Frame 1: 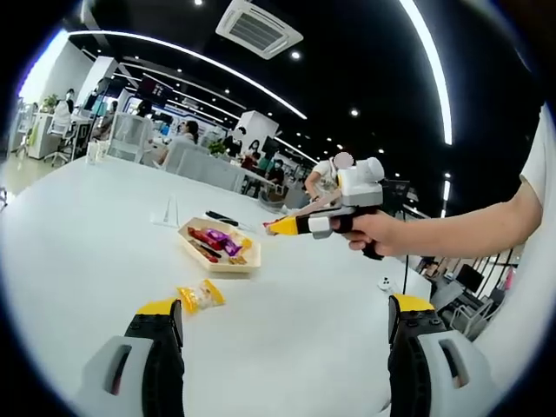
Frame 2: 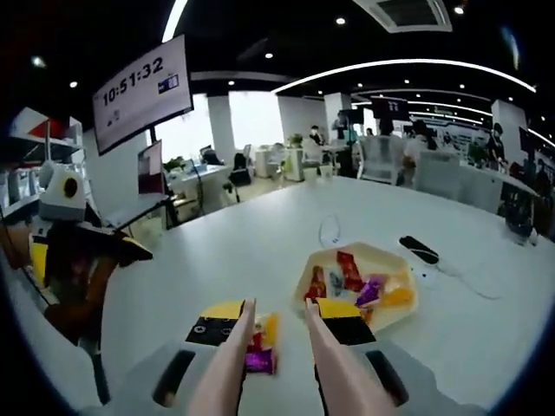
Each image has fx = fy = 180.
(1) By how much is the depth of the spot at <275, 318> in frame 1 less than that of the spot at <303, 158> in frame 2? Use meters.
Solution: 3.22
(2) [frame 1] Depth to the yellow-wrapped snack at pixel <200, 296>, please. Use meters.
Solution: 0.24
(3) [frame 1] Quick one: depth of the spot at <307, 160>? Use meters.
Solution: 5.45
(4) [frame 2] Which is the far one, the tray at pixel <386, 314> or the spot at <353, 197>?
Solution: spot at <353, 197>
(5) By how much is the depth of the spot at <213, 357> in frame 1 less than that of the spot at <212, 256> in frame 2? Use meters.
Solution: 0.26
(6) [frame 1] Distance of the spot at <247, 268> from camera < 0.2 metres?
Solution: No
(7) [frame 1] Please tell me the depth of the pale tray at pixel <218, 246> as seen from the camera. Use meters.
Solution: 0.41
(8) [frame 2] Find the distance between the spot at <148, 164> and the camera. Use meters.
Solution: 0.67
